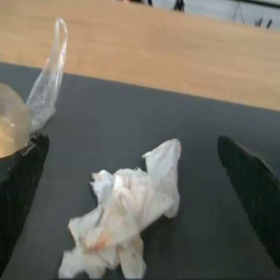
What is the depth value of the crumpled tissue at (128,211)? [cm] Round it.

About 13 centimetres from the camera.

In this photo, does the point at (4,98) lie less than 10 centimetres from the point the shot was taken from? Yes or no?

No

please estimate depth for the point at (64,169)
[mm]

173 millimetres.

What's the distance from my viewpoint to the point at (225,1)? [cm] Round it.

Somewhere near 257 centimetres.

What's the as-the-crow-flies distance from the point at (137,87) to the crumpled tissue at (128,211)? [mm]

Straight line: 151 millimetres.

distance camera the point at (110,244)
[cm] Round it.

13 centimetres from the camera.

